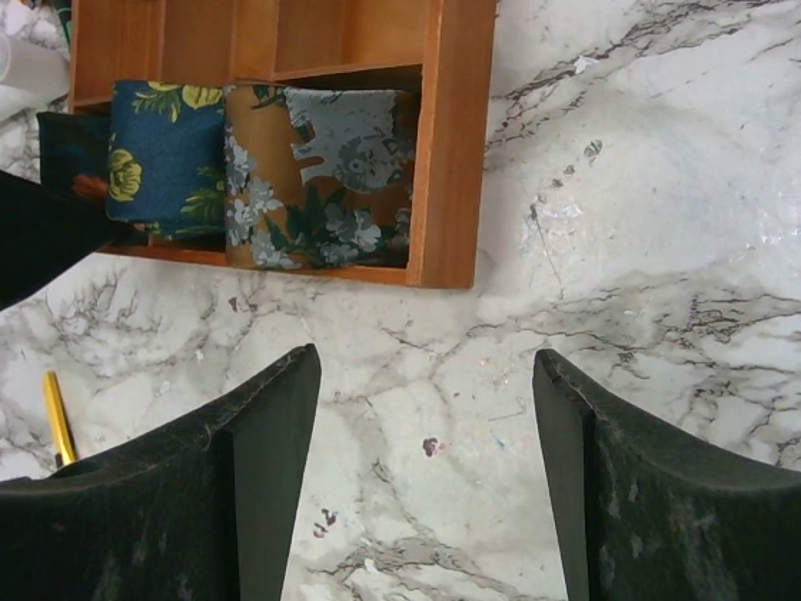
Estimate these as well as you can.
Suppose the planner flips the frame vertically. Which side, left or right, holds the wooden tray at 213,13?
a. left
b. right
a
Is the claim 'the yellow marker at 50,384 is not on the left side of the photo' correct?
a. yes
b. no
b
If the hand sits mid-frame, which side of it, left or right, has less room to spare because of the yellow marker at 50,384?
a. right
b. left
b
